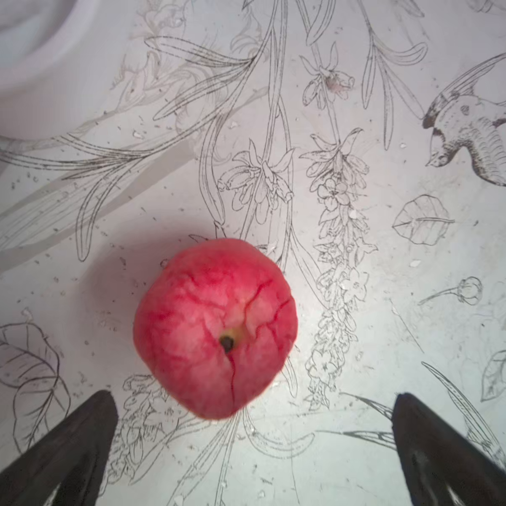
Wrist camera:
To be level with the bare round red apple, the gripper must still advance 0.017 metres.
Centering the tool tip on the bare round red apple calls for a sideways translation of 0.014 metres to the left.
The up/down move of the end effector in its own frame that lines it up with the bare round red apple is 0.025 metres up.
